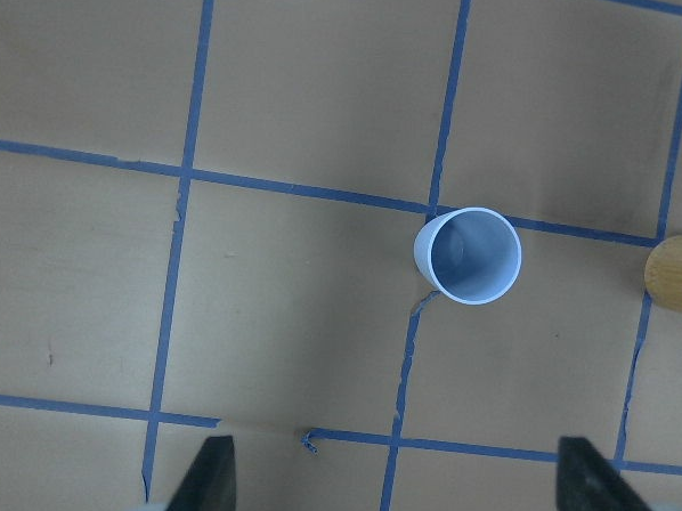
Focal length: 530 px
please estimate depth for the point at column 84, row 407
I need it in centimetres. 55.3
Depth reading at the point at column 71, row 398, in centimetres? 55.3
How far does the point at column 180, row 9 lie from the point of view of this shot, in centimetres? 54.6
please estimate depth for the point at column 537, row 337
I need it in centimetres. 54.1
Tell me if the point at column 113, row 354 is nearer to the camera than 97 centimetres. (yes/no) yes
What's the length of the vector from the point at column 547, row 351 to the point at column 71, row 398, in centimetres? 49.6
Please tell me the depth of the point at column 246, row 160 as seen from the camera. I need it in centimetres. 55.8
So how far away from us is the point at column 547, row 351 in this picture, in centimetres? 54.0
